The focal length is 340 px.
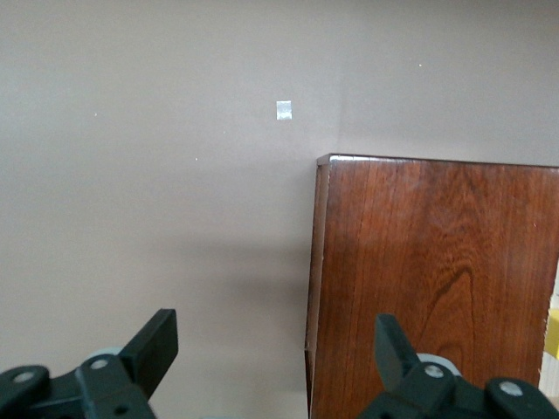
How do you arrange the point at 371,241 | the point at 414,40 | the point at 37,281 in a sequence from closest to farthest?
1. the point at 371,241
2. the point at 414,40
3. the point at 37,281

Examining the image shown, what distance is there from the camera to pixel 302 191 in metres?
0.56

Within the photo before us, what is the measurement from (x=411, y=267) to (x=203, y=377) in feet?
1.47

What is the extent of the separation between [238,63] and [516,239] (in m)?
0.46

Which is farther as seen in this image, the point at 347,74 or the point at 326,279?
the point at 347,74

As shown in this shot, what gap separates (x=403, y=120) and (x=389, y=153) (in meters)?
0.06

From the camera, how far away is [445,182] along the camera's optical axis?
1.153 feet

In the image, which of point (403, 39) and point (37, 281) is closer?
point (403, 39)

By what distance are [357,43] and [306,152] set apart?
188 millimetres

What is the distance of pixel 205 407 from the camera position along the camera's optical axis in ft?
2.03

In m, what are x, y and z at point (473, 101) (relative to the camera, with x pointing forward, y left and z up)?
(0.539, -0.307, 0.179)

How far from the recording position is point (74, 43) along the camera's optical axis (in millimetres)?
541

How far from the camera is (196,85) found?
0.55 metres

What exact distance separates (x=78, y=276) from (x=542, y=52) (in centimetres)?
85.2

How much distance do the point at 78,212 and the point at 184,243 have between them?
191 millimetres

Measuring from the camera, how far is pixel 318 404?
38.8cm

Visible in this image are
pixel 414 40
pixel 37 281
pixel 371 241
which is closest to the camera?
pixel 371 241

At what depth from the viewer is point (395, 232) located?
0.36m

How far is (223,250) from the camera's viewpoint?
22.86 inches

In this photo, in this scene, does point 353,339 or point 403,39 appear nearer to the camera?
point 353,339

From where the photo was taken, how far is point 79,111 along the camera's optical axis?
55.5 centimetres

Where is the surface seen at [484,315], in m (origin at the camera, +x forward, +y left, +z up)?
(0.370, -0.223, -0.113)

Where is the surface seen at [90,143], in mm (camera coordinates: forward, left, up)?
(562, 321, 117)
